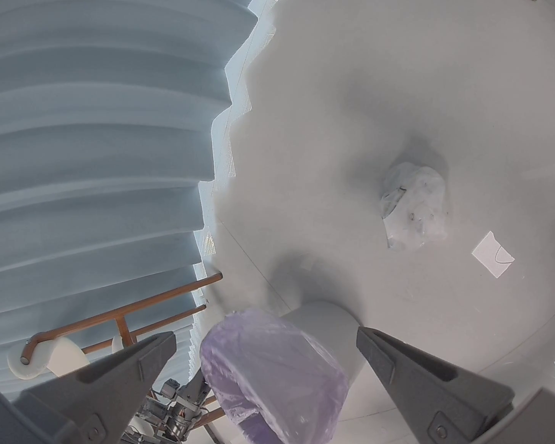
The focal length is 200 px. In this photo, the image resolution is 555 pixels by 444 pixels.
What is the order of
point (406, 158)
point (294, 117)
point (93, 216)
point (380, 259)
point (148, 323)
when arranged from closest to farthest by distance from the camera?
point (406, 158) → point (380, 259) → point (294, 117) → point (93, 216) → point (148, 323)

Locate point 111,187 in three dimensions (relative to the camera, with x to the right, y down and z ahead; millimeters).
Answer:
(-445, -101, 436)

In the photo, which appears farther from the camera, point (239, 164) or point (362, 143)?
point (239, 164)

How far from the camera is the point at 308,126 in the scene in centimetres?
33.2

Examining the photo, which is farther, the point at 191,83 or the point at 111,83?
the point at 191,83

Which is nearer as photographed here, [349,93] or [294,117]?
[349,93]

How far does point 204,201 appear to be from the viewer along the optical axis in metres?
0.698

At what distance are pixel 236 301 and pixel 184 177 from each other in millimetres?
433

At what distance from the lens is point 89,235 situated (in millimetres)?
407

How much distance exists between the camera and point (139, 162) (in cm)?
42.3

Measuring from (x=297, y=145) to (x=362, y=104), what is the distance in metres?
0.136

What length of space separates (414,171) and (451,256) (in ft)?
0.384

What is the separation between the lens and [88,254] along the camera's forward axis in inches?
18.63

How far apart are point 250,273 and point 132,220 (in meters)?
0.384

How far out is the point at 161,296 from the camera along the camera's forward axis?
53.1 cm

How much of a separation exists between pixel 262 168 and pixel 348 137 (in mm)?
208

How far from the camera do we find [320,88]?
0.297m

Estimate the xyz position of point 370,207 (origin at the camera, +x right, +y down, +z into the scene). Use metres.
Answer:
(0.136, -0.023, 0.279)

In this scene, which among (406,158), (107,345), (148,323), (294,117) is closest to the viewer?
(406,158)

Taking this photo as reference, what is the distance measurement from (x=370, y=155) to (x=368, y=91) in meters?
0.094

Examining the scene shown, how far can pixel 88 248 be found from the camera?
0.404m

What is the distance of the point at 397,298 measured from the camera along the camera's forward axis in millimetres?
259

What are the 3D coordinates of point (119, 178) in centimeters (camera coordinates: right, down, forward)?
(-36.6, -10.9, 38.4)
